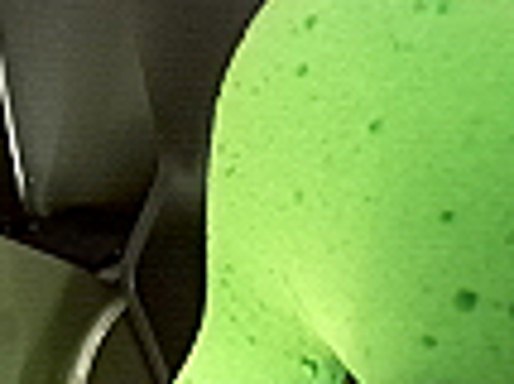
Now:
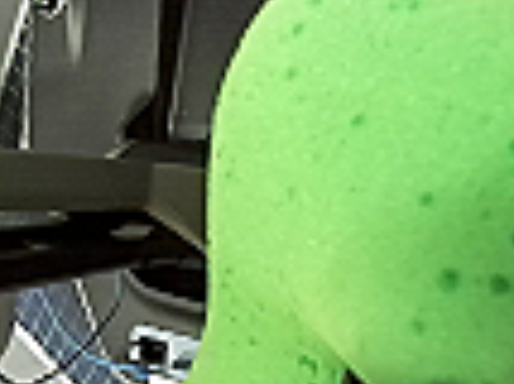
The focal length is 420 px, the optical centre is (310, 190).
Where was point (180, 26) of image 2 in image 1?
out of view
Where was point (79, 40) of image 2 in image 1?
out of view
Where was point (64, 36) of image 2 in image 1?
out of view
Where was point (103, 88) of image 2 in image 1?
out of view
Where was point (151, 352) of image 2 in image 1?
out of view
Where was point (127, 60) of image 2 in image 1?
out of view
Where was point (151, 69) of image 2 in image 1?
out of view
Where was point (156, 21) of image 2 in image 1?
out of view
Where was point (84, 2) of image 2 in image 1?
out of view
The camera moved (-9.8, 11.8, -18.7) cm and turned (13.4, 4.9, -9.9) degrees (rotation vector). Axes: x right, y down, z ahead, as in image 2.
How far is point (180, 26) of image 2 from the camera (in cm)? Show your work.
Same point in image 1: out of view, so can't triangulate
Depth by eye ~ 50.8 cm
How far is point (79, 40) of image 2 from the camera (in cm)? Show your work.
Same point in image 1: out of view, so can't triangulate
Depth by eye ~ 53.2 cm
